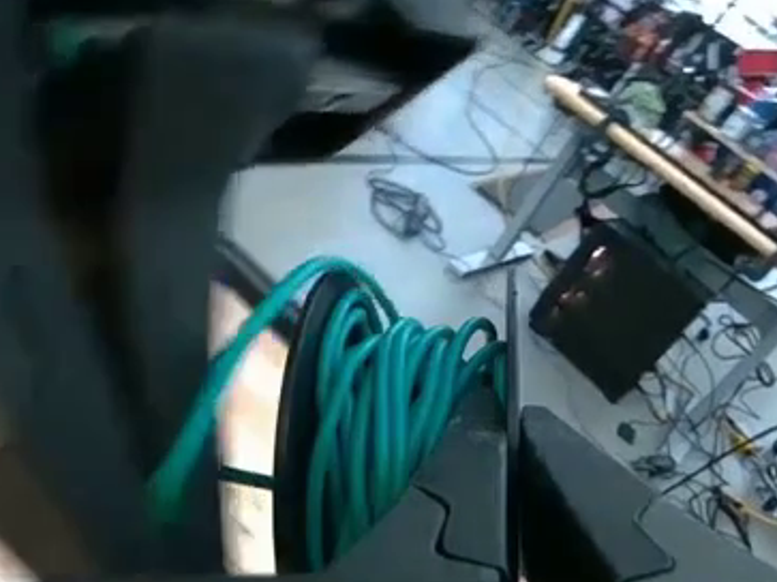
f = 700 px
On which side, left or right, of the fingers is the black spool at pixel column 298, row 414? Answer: Left.
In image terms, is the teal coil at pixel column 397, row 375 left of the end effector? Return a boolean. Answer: True
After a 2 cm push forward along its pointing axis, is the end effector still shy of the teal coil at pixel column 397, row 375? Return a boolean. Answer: False
